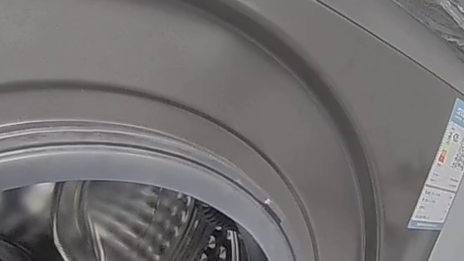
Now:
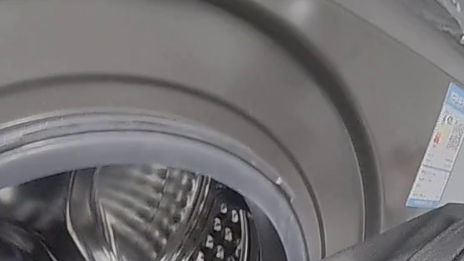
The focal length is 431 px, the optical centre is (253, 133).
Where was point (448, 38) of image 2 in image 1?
[455, 50]
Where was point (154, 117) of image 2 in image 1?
[129, 128]
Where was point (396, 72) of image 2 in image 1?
[397, 85]
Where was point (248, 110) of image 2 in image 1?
[234, 123]
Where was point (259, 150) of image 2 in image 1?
[247, 166]
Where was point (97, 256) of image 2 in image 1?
out of view
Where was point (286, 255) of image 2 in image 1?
out of view
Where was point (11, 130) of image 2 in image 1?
out of view
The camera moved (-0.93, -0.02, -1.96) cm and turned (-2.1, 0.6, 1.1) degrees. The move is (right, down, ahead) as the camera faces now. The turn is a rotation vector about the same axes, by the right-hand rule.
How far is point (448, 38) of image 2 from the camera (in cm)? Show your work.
Same point in image 1: (455, 50)
Lens distortion: too large to triangulate
Depth by eye ≈ 31.4 cm
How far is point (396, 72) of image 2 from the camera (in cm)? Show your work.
Same point in image 1: (397, 85)
Lens distortion: too large to triangulate
Depth by eye ≈ 28.9 cm
